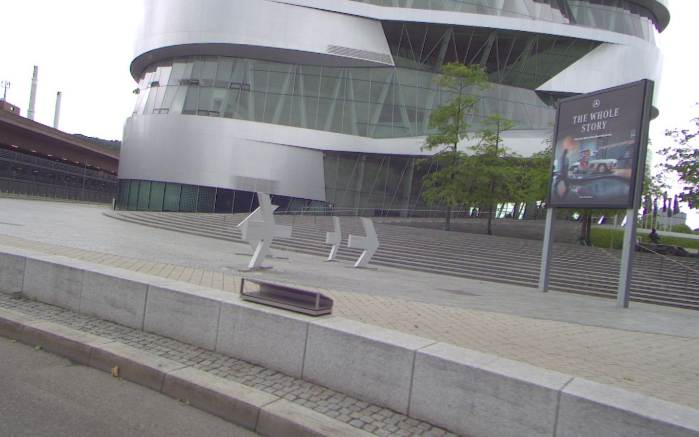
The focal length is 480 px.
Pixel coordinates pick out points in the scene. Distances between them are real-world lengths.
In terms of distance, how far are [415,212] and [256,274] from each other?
2158 inches

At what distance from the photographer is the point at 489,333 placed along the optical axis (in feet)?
24.3

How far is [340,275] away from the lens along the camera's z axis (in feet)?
42.5

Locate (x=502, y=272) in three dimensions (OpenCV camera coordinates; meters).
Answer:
(6.62, 2.26, 21.48)

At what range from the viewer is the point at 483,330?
7.51 m

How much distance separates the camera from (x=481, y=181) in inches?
1425

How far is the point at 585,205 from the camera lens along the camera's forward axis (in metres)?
15.8

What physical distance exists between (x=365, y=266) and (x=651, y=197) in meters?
23.7

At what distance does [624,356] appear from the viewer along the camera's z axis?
7027 mm

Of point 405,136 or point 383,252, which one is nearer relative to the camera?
point 383,252

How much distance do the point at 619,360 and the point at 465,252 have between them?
61.9 ft

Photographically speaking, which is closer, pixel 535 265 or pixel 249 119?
pixel 535 265

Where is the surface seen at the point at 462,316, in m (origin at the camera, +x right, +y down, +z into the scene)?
(1.94, 1.63, 8.44)

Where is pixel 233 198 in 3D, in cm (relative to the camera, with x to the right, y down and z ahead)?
(-1332, -220, 5420)

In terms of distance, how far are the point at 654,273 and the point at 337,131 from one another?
38.2 m

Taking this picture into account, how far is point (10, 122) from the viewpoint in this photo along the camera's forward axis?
67426 millimetres

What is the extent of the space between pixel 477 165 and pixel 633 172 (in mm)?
27421

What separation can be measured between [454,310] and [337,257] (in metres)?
13.7

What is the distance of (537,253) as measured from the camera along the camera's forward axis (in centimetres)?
2741

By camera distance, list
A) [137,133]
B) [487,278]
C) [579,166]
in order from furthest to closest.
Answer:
[137,133] → [487,278] → [579,166]

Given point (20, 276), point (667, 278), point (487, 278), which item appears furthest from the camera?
point (667, 278)

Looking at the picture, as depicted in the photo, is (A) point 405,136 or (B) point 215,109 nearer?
(B) point 215,109

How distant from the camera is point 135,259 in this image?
34.0 ft
